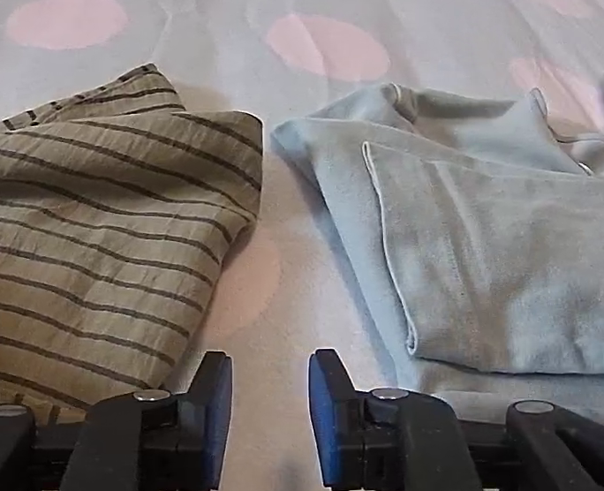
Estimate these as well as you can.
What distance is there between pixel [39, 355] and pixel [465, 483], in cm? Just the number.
14.3
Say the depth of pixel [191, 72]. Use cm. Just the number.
32.3
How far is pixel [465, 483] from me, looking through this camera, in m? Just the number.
0.076
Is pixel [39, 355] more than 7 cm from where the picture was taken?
yes
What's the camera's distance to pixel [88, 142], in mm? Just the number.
232
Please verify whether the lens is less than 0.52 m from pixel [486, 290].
yes
